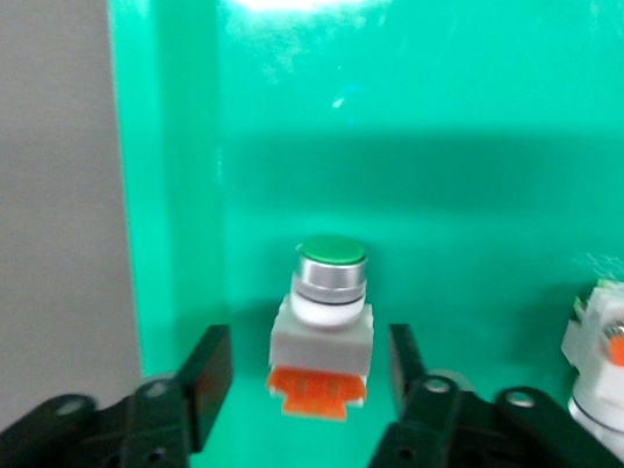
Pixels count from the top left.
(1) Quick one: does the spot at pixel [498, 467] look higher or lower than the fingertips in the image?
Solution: lower
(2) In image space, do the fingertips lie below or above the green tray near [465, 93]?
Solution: below
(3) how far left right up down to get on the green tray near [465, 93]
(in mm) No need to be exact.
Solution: right: 56, up: 99
